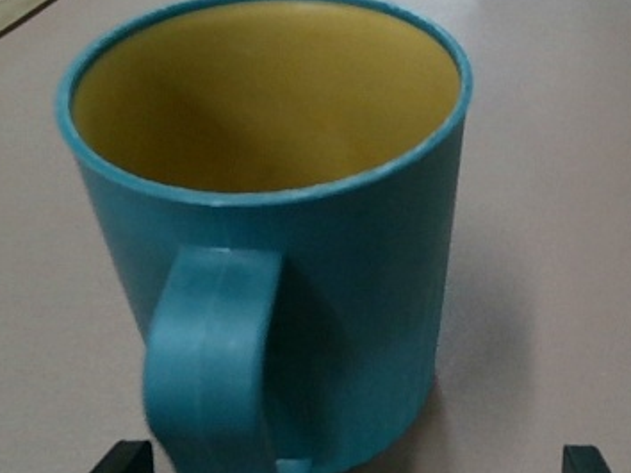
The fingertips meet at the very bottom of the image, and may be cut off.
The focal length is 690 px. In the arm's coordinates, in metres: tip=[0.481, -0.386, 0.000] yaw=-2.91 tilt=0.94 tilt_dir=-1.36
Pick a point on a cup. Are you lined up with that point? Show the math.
Cup: at (262, 138)
Where the gripper would land if lowered vertically: (361, 456)
Error right in the image ≈ -0.027 m
Error up in the image ≈ 0.062 m
Image right, in the arm's axes = (cos(yaw), sin(yaw)) = (cos(-2.91), sin(-2.91)) = (-0.973, -0.230)
Image up, in the arm's axes = (-sin(yaw), cos(yaw)) = (0.230, -0.973)
Move = error right * image right + error up * image up = -0.027 * (-0.973, -0.230) + 0.062 * (0.230, -0.973) = (0.041, -0.054) m
New position = tip + move = (0.481, -0.386) + (0.041, -0.054) = (0.522, -0.440) m
Distance to move = sqrt(0.041^2 + (-0.054)^2) = 0.068 m
Lined up (within 0.02 m)? 0.068 >= 0.02, so no
